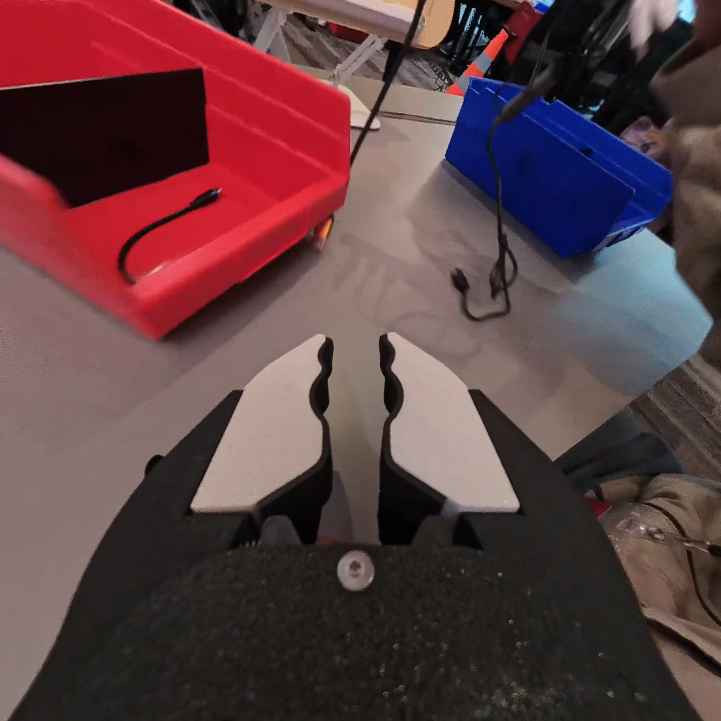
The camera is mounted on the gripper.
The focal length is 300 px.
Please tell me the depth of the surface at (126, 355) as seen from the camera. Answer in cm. Approx. 18.8 cm
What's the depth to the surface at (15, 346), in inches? Approx. 6.8 in
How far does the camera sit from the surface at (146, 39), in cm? Approx. 25.7 cm
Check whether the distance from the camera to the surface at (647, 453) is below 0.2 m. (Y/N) N
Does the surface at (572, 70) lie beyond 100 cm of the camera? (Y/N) Y
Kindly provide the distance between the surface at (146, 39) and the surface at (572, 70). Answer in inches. Approx. 133.5 in
